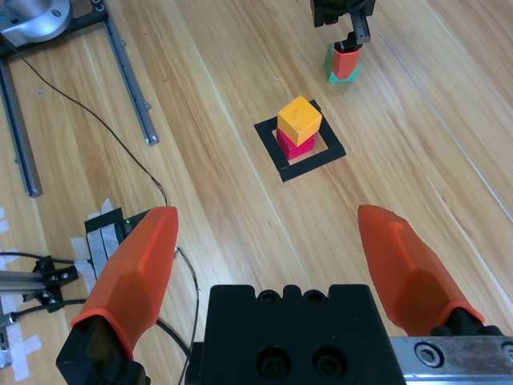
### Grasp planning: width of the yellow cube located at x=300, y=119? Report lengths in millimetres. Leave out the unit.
49

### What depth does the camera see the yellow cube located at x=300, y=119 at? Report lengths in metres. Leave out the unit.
0.39

